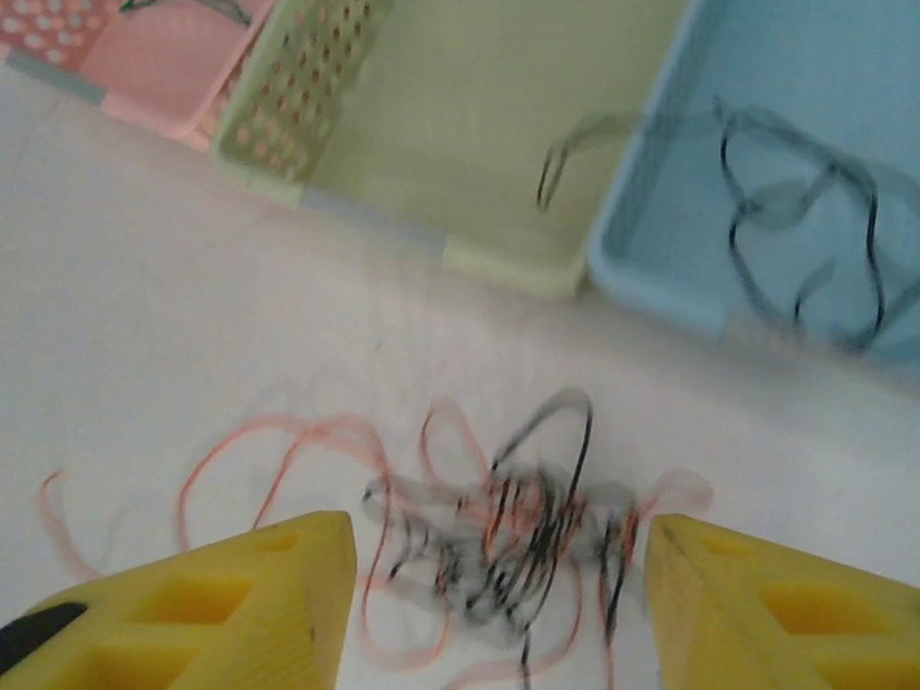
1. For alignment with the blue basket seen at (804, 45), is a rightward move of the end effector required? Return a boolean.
true
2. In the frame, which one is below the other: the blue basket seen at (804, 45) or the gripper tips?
the gripper tips
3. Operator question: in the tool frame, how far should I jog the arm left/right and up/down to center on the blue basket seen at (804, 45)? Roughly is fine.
right by 18 cm, up by 6 cm
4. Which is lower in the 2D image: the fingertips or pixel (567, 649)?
pixel (567, 649)
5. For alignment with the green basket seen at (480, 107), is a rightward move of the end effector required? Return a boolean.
false
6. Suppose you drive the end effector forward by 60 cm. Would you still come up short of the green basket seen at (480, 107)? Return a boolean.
false
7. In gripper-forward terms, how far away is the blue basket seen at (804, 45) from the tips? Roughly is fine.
32 cm
